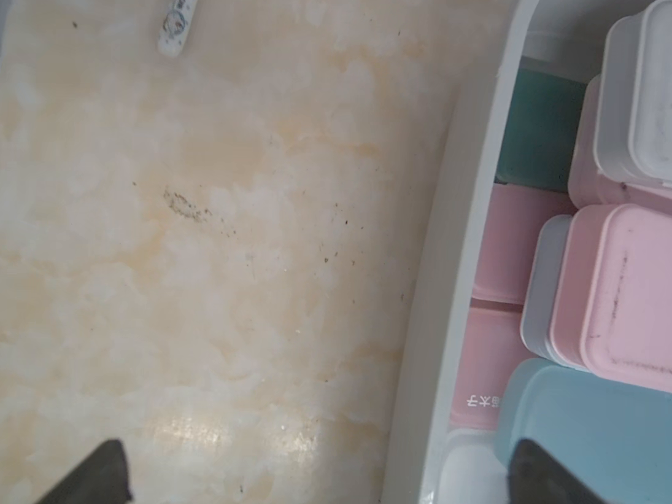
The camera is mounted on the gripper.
Suppose a hand presses on the camera-view left side of the spoon at (183, 7) and shoves it sideways; will the spoon at (183, 7) go away from the gripper or toward the gripper? Answer: toward the gripper
Gripper's leading side when heading for the spoon at (183, 7), camera view: right or left? Answer: left
